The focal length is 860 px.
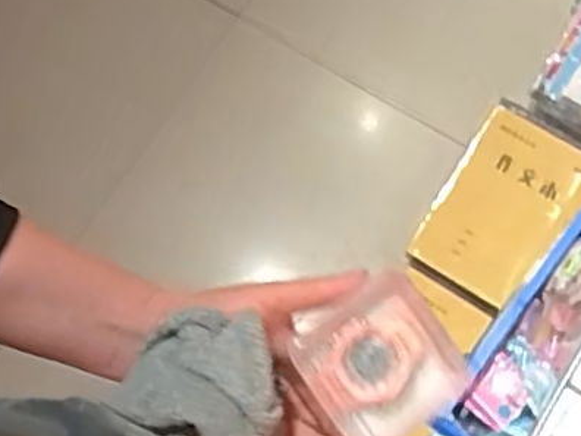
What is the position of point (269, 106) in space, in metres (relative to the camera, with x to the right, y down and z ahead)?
(-0.035, -0.185, 1.431)

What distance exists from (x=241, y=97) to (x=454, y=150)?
1.207ft

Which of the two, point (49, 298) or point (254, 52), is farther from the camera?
point (254, 52)

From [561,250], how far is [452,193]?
1.186 feet

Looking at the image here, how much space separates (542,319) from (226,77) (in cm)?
79.1

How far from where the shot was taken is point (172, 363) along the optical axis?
0.41 meters

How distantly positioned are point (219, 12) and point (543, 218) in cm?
62.6

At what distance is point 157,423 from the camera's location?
406 millimetres

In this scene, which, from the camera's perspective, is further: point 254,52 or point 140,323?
point 254,52

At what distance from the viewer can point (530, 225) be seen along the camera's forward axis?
45.68 inches

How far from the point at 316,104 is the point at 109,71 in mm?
361

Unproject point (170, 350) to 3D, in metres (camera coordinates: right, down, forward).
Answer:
(-0.059, 0.065, 0.422)

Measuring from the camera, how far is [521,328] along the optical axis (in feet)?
2.65

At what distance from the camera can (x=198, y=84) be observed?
1452mm

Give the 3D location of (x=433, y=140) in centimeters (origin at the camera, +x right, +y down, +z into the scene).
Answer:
(22.2, -12.0, 132.7)

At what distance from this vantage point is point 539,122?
1.22 meters

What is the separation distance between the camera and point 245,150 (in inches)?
57.15

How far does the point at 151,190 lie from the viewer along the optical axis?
1.48 m

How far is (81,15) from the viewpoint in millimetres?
1463

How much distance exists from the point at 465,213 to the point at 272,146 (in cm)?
39.9
